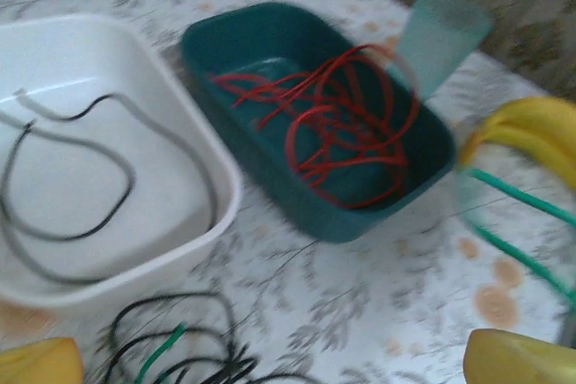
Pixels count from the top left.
I need to know whether the teal tray near 241,89 is less than 60 centimetres from the hand's fingertips.
(A) No
(B) Yes
-> (B) Yes
Need the vertical delta between the gripper's pointing axis and the pale green cup near 447,33 in end-effector coordinates.
(A) up by 6 centimetres
(B) down by 6 centimetres
-> (A) up by 6 centimetres
Looking at the gripper, is the banana near 533,129 off to its left or its right?
(A) left
(B) right
-> (B) right
Is the gripper's aim off the white tray near 226,184 by no more than 2.7 centimetres?
(A) Yes
(B) No
-> (B) No
How much lateral travel brings the tool tip in line with the pale green cup near 447,33?
(A) left by 17 centimetres
(B) right by 17 centimetres
-> (B) right by 17 centimetres
